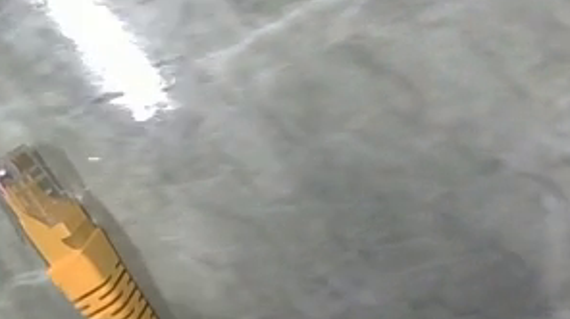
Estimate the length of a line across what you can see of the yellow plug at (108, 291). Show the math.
Real size ≈ 1.2 cm
Endpoints: (79, 310), (131, 277)
Apparent size = √((131 - 79)² + (310 - 277)²) = 62 px
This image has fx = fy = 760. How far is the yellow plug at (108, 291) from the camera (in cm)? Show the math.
Depth = focal length · real size / apparent size = 760 · 1.2 / 62 = 14.7 cm
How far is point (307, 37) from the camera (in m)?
0.131
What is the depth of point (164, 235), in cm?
14.7
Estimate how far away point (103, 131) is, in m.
0.143
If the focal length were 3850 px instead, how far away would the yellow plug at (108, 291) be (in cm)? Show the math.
Depth = focal length · real size / apparent size = 3850 · 1.2 / 62 = 74.5 cm
